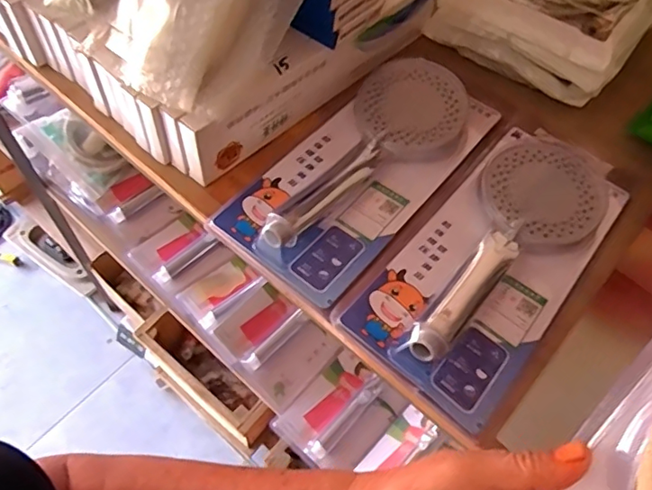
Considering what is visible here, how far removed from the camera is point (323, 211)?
1.493 feet

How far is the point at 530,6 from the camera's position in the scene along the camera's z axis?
0.52 meters

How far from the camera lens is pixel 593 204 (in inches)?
18.52

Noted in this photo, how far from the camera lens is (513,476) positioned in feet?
0.82

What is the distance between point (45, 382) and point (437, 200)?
1445mm

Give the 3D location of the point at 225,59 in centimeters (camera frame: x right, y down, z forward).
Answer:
(-8.1, -14.9, 44.0)

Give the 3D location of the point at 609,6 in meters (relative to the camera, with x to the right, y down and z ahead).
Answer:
(0.269, -0.227, 0.518)

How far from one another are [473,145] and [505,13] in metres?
0.13

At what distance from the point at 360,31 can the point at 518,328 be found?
0.31 meters

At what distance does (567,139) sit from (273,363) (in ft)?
1.79

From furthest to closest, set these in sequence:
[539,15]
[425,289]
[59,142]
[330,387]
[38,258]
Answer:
[38,258] → [59,142] → [330,387] → [539,15] → [425,289]

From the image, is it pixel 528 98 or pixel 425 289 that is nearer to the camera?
pixel 425 289

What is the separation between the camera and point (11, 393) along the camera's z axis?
1540 mm

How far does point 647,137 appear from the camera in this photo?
0.54 m

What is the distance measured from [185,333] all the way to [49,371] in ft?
1.88

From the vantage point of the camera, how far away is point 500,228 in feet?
1.48

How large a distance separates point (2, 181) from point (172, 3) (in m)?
1.53

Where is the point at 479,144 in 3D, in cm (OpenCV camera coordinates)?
(15.3, -10.0, 54.2)

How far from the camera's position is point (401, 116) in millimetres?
509

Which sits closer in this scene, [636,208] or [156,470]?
[156,470]

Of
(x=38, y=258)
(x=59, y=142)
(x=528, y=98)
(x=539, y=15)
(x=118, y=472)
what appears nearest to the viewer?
(x=118, y=472)

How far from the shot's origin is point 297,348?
89.6cm

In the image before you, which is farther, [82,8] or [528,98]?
[528,98]
